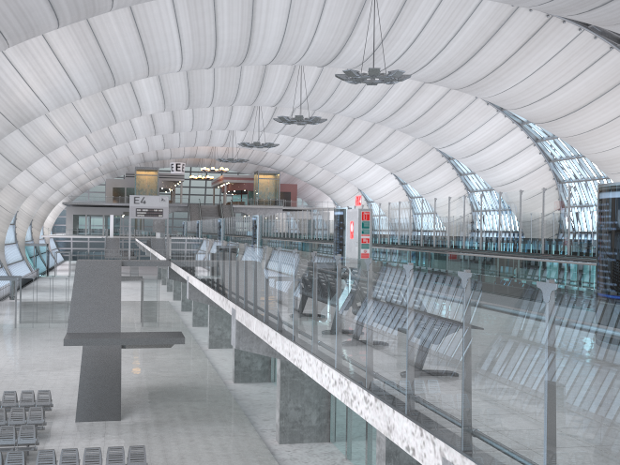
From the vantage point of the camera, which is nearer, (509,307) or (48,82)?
(509,307)

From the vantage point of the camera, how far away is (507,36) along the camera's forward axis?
48011 millimetres

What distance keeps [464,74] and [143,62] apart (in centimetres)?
1985

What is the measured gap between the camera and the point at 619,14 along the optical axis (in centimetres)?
3666

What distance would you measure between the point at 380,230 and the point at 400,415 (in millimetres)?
20960

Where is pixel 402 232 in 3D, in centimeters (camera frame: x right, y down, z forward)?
(276, 1, 2469)

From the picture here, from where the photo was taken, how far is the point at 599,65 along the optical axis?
162 ft

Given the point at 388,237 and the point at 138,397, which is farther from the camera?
the point at 138,397

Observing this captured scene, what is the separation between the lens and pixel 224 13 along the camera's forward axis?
146 ft

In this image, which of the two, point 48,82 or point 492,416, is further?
point 48,82

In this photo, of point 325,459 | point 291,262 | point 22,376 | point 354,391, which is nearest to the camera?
point 354,391

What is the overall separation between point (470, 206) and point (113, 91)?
4692 centimetres

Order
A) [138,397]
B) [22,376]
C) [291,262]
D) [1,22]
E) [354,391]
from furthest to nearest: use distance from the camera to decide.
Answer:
[22,376]
[138,397]
[1,22]
[291,262]
[354,391]

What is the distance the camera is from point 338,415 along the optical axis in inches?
960

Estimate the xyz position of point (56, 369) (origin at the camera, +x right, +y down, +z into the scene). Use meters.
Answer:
(-11.07, 6.01, 36.48)

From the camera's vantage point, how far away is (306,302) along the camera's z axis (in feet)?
29.3

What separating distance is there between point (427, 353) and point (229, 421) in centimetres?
2267

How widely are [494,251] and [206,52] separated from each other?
33.4 metres

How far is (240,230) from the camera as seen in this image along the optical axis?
57.8m

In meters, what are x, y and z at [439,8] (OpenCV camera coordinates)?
(7.20, -12.45, 46.12)

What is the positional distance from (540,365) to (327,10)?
43661 mm

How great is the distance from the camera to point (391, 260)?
20919 mm

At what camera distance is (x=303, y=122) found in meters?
61.6
